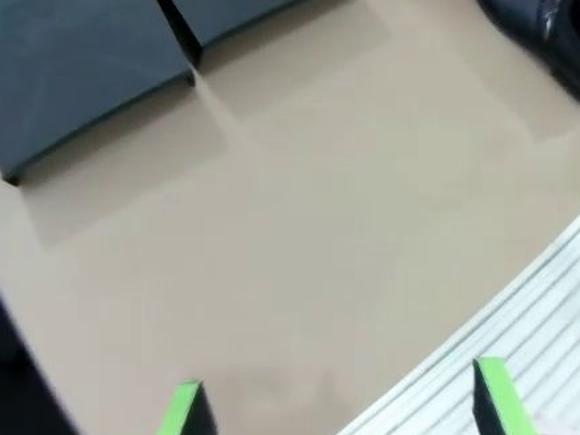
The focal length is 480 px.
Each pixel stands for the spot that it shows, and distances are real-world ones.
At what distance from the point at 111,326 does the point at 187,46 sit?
0.987 feet

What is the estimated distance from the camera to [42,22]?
1.391ft

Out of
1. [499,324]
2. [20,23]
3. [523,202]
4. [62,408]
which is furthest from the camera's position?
[62,408]

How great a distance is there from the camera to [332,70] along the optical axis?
0.525 metres

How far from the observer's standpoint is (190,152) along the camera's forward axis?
1.605 ft

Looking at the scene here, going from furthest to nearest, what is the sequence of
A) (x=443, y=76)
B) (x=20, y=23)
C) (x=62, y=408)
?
(x=62, y=408) → (x=443, y=76) → (x=20, y=23)

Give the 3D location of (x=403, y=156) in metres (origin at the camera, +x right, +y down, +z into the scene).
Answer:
(0.119, -0.065, 0.500)

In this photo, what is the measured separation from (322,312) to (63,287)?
25.7cm

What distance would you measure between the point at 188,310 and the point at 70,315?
122mm

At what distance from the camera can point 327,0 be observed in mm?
554

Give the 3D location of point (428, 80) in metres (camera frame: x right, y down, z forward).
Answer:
(0.157, -0.159, 0.529)

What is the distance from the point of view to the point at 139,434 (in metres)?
0.408

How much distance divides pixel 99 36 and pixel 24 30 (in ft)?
0.282

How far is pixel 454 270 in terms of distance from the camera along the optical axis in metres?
0.468

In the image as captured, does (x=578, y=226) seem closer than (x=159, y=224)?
No

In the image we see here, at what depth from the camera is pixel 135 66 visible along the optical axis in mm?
436

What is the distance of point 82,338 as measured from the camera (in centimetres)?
43.1

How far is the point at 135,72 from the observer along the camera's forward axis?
0.435 meters

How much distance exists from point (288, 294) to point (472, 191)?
0.736 feet

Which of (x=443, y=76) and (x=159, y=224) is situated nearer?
(x=159, y=224)

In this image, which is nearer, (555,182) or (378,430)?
(555,182)

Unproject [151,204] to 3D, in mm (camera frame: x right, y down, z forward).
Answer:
(-139, -13, 472)

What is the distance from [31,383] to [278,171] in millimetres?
792
